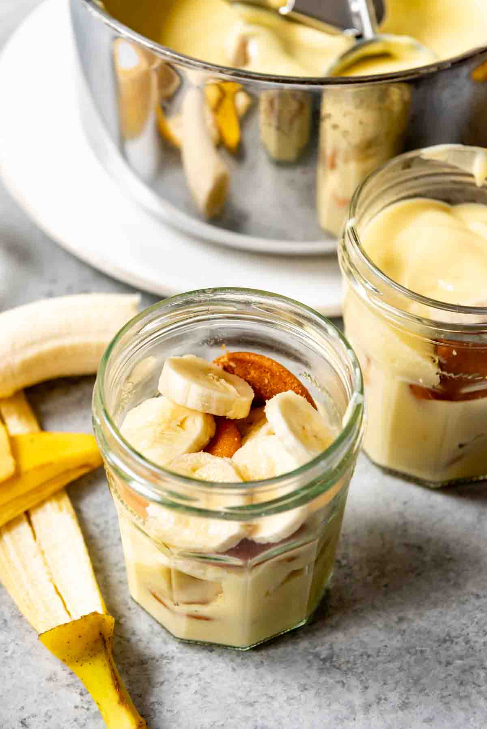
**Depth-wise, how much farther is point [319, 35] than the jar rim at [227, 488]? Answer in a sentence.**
I'd say 20.2 centimeters.

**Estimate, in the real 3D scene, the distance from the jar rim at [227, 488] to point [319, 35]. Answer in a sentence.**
It's about 27.1 centimeters.

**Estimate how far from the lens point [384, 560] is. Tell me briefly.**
50.9 centimeters from the camera.

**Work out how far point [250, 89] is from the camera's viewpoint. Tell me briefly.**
50.6 centimeters, roughly.

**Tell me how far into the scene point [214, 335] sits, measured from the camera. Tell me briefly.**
Roughly 49.7 centimeters from the viewpoint.

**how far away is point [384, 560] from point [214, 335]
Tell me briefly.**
Straight line: 10.0 centimeters.

